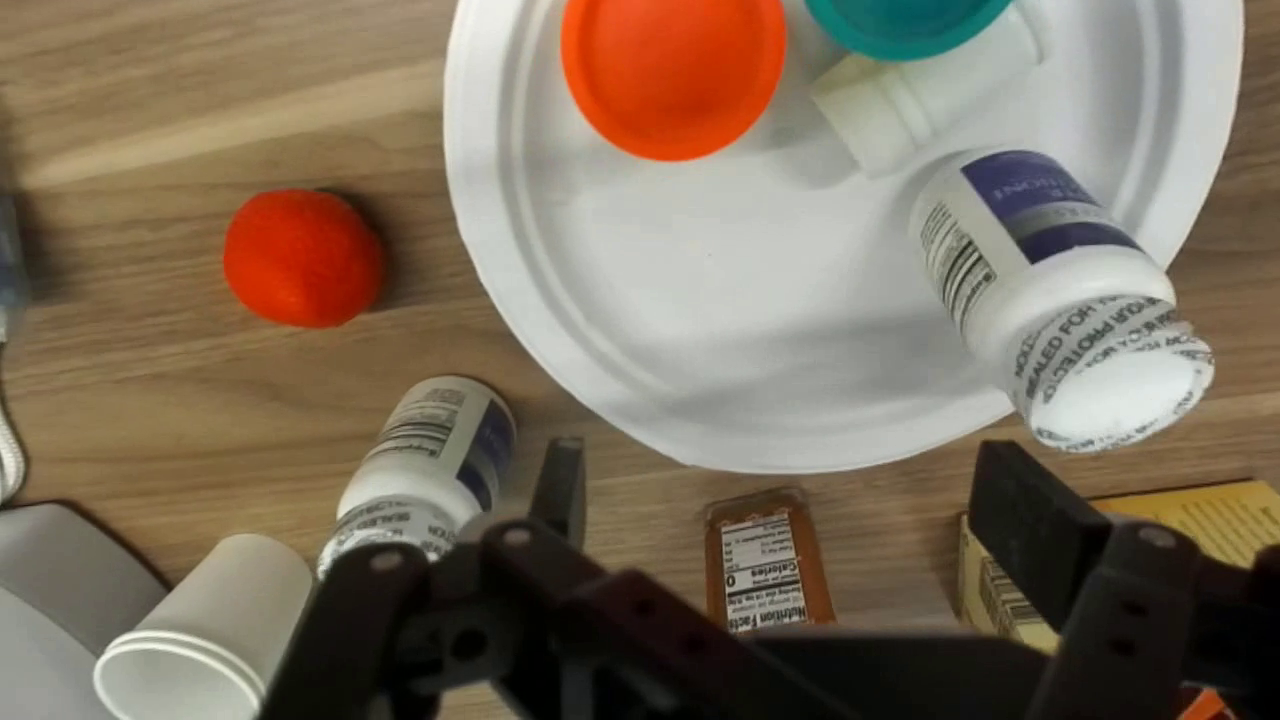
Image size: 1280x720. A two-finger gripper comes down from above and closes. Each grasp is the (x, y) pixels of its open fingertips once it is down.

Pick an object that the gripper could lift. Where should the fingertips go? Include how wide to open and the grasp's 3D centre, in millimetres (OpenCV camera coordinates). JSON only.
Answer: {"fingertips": [[920, 357], [1180, 240]], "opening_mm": 63, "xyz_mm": [98, -16, 180]}

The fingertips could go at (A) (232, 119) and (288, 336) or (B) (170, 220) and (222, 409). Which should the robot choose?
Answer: A

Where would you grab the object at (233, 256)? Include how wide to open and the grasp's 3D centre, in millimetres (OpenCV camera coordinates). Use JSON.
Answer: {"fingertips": [[237, 157], [398, 321]], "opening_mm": 68, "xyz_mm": [-103, -39, 235]}

